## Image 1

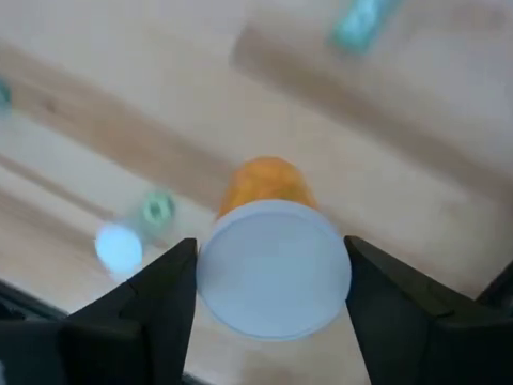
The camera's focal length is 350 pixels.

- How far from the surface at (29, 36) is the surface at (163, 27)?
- 8.5 centimetres
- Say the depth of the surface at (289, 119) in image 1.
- 20.7 centimetres
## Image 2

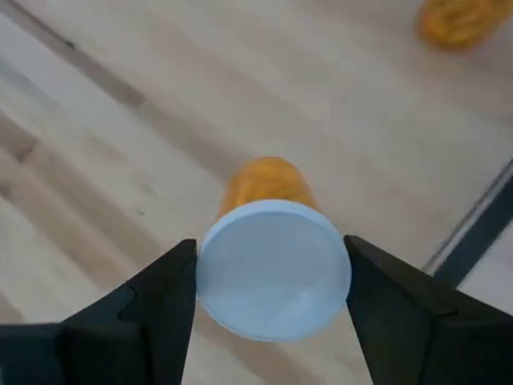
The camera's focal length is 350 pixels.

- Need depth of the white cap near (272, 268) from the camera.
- 9.3 centimetres
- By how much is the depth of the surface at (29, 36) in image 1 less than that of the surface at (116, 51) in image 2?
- 17.8 centimetres
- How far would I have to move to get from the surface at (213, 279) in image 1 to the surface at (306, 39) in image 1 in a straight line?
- 15.1 centimetres
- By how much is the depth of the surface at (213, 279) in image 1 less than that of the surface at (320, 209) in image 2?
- 23.9 centimetres
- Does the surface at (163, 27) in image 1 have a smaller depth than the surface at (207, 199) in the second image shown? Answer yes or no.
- yes
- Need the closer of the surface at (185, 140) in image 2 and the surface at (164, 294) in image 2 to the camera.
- the surface at (164, 294) in image 2
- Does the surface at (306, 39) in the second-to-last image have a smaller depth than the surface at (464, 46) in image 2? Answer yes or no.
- yes
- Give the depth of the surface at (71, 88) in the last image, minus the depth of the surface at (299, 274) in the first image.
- 29.0 centimetres
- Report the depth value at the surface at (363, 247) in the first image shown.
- 9.8 centimetres
